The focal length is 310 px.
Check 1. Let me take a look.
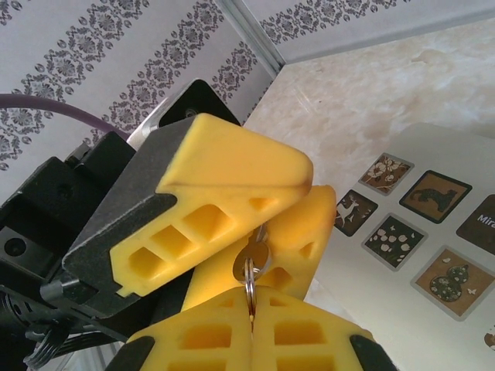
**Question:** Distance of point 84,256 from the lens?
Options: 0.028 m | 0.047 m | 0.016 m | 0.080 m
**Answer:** 0.080 m

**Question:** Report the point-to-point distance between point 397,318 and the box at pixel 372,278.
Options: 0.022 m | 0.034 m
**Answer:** 0.034 m

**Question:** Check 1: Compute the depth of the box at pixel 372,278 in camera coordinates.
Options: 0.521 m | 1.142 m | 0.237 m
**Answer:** 0.237 m

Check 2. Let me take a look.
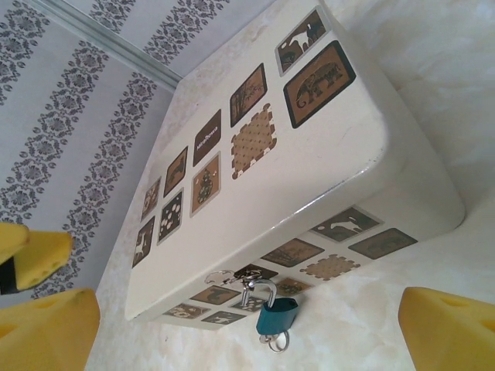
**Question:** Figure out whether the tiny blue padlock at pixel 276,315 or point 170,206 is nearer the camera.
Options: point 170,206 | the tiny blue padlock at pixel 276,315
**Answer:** the tiny blue padlock at pixel 276,315

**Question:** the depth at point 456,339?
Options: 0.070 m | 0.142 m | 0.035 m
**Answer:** 0.070 m

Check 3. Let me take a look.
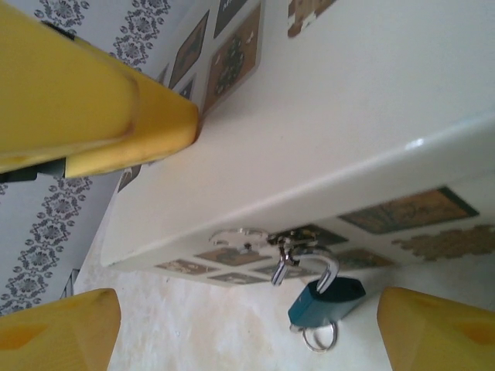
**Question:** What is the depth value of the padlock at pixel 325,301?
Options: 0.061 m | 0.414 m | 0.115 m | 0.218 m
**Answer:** 0.115 m

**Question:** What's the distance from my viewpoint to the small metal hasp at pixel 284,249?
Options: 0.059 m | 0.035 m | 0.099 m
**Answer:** 0.099 m

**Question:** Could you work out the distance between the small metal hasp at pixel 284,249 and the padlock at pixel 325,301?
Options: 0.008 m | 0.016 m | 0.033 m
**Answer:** 0.033 m

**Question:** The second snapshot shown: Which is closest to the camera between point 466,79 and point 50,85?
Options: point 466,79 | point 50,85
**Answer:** point 466,79

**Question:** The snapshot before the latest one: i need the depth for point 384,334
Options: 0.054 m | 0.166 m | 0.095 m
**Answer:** 0.166 m

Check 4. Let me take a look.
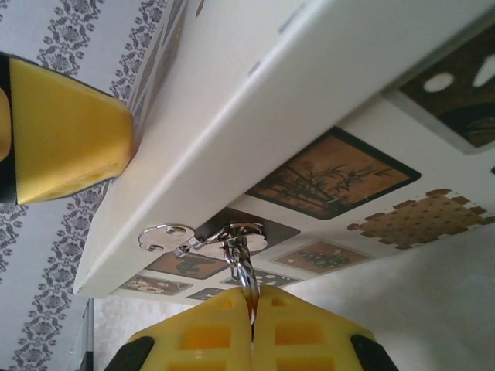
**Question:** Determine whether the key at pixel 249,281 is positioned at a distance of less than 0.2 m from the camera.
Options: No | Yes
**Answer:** Yes

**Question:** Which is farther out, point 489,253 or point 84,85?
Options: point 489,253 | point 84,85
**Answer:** point 84,85

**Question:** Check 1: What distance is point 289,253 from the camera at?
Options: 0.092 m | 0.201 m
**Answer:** 0.092 m

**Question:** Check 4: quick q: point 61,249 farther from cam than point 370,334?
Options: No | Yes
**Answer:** Yes

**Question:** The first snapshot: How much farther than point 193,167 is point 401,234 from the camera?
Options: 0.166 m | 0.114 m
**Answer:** 0.166 m

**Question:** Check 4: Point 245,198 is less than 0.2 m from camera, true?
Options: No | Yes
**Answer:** Yes

